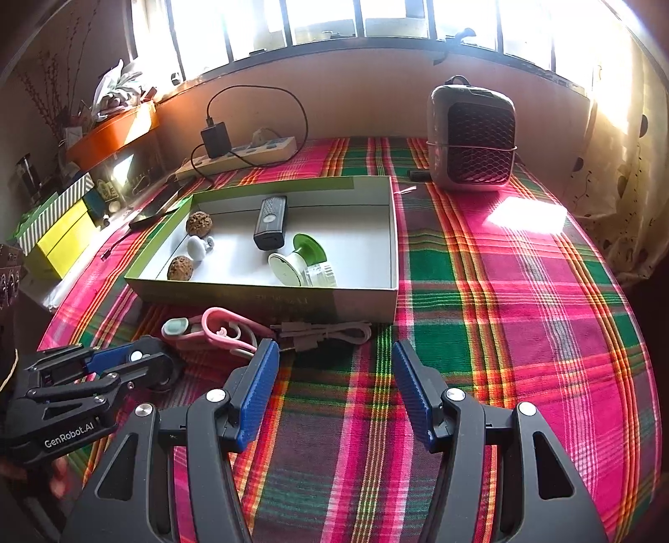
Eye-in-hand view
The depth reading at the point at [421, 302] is 18 centimeters.
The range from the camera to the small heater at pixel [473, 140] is 22 centimeters.
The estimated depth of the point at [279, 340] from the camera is 16 centimeters.
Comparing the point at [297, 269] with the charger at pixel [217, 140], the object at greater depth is the charger at pixel [217, 140].
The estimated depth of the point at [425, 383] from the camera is 8 centimeters.
